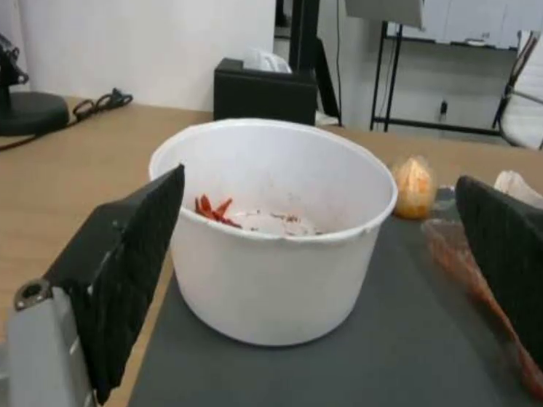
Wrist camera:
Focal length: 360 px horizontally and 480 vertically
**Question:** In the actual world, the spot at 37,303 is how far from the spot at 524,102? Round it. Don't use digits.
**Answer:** two hundred seventy-two centimetres

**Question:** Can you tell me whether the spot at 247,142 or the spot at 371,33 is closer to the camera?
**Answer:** the spot at 247,142

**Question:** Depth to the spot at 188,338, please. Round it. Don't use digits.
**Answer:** thirty centimetres

